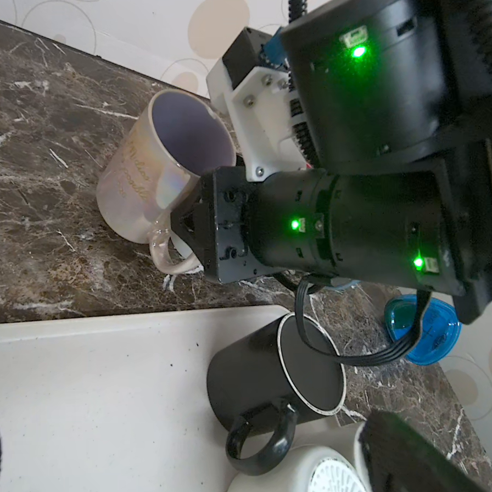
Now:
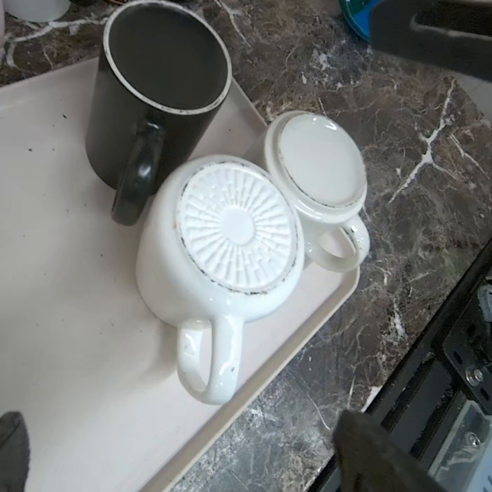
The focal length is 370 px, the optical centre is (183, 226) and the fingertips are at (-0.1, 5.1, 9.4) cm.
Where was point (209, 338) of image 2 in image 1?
out of view
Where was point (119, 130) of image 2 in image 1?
[259, 395]
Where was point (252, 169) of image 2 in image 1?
[352, 472]
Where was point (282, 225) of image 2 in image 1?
out of view
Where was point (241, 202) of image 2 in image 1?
out of view
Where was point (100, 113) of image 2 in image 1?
[241, 369]
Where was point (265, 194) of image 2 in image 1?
out of view
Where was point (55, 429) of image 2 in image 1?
out of view
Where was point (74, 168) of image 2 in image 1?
[193, 391]
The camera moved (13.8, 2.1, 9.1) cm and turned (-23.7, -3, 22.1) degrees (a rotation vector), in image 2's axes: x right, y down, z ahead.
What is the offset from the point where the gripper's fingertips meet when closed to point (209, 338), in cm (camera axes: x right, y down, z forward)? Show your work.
In image 1: out of view, so can't triangulate
Depth ≈ 21.3 cm
Right of the camera ≈ 1.5 cm
Down from the camera ≈ 6.0 cm
From the fingertips = (right, down, depth) - fingertips = (1.5, 6.0, 21.3) - (-0.1, 5.1, 9.4) = (1.6, 0.9, 11.9) cm
Between the fingers? no
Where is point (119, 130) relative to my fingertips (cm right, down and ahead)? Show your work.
In image 1: (259, 395)
Lens distortion: small
Corrected for the turn = (259, 395) rotated by (23.7, 3, -22.1) degrees = (299, 195)
Shift in x = 299 - 119 = 180 px
Pixels from centre = 299 - 183 = 116 px
Depth = (focal length * move right - pixels from centre * move ahead) / shift = (370 * 13.8 - 116 * 9.1) / 180 = (5106 - 1055.6) / 180 = 4050.4 / 180 = 22.5 cm
Right of the camera ≈ -3.9 cm
Down from the camera ≈ -5.5 cm
From the fingertips = (right, down, depth) - fingertips = (-3.9, -5.5, 22.5) - (-0.1, 5.1, 9.4) = (-3.8, -10.6, 13.1) cm
Between the fingers? no
